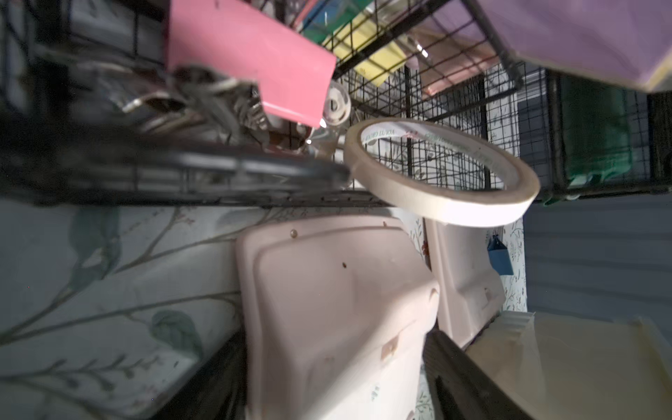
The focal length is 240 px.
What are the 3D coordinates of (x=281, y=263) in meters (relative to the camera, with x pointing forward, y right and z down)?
(0.089, -0.020, 0.019)

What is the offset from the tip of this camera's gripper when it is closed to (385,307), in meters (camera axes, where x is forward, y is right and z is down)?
(0.001, 0.020, -0.013)

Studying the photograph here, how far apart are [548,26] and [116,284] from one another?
172mm

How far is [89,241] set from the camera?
0.068m

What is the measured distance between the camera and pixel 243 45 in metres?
0.065

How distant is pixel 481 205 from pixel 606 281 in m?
0.669

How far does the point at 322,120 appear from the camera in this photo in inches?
3.76

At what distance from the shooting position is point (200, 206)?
88 millimetres

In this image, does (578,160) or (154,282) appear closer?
(154,282)

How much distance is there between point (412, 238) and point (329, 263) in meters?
0.121

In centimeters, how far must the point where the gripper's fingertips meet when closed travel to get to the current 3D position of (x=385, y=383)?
3.1

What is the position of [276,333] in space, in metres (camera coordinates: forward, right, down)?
(0.075, -0.019, 0.037)

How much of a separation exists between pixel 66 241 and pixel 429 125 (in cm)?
17.0

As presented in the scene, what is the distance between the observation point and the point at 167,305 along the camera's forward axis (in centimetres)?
8.0

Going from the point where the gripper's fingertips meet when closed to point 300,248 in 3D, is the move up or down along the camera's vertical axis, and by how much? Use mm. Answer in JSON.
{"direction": "up", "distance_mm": 36}

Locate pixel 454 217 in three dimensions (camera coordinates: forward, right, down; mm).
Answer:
(87, 44, 3)

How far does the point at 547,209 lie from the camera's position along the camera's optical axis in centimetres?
55.8

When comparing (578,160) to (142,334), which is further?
(578,160)

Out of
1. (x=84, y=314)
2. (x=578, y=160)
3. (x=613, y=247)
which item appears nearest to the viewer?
(x=84, y=314)

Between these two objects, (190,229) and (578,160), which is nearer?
(190,229)

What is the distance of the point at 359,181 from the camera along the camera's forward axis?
10.1cm

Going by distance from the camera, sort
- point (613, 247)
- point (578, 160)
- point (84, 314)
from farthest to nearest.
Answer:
point (613, 247) → point (578, 160) → point (84, 314)

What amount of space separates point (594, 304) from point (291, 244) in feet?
2.372

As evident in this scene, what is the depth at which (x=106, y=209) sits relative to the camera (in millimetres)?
71

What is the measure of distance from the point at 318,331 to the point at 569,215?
0.702 meters

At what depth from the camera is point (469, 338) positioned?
0.192 metres

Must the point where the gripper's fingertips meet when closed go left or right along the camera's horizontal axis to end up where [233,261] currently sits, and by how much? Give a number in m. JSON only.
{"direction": "left", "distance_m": 0.042}
